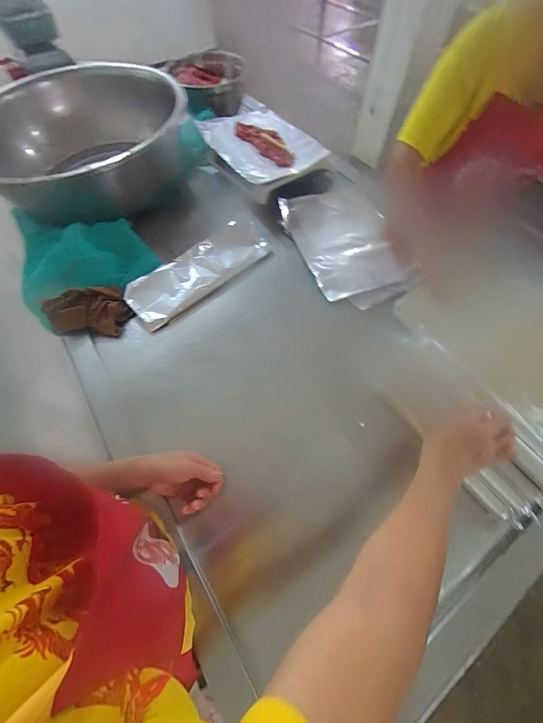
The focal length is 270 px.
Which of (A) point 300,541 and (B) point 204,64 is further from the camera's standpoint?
(B) point 204,64

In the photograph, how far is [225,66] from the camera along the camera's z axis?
1093 mm

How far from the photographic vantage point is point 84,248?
2.360 feet

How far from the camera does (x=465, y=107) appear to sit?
0.638 meters

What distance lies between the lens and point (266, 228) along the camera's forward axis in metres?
0.819

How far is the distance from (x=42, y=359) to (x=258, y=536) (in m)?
0.949

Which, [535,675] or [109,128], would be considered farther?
[535,675]

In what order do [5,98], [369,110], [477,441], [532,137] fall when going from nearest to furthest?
[477,441]
[532,137]
[5,98]
[369,110]

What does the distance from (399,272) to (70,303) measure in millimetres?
856

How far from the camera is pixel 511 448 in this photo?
419 millimetres

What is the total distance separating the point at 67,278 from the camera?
0.740 m

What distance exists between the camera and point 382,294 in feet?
2.404

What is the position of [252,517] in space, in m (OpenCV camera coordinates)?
(-0.049, 0.400, 0.702)

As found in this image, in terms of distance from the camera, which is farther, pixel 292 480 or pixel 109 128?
pixel 109 128

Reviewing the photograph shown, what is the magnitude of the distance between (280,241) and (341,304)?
0.277 m

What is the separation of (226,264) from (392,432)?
60.1cm

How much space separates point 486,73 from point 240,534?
1.195 metres

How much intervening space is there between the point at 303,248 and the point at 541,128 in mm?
606

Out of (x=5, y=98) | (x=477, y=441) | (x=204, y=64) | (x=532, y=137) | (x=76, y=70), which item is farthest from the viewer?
(x=204, y=64)

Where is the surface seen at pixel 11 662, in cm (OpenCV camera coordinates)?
(-13.9, 16.1, 14.6)

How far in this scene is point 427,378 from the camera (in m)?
0.554

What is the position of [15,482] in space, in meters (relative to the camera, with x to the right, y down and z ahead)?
(-0.222, 0.105, 0.238)

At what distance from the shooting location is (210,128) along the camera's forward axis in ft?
2.996
